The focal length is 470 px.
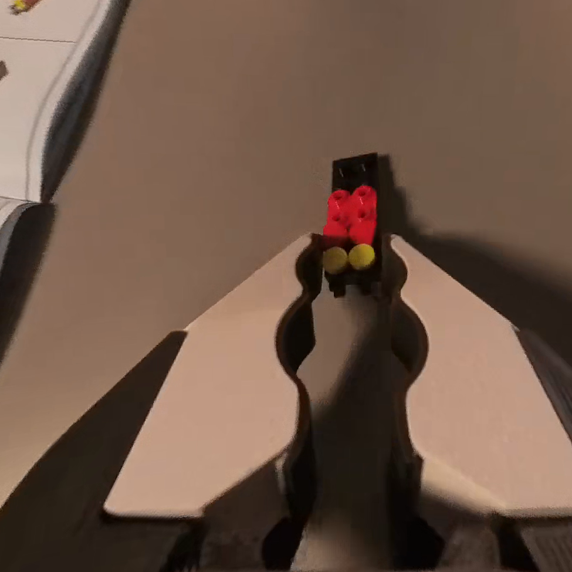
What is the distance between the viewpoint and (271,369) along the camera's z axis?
0.285ft

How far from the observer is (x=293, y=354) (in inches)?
3.92

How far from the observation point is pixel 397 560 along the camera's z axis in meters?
0.127

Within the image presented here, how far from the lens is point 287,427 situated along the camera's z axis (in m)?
0.076

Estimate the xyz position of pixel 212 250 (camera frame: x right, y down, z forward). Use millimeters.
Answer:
(-24, -12, 173)

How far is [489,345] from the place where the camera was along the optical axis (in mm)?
86

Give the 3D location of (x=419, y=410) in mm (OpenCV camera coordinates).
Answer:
(23, 21, 76)

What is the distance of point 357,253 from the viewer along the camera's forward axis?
0.139 metres

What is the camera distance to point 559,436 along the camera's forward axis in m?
0.068

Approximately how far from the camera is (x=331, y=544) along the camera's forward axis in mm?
133

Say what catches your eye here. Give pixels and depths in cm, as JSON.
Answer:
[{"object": "small lego assembly", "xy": [352, 219], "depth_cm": 14.7}]
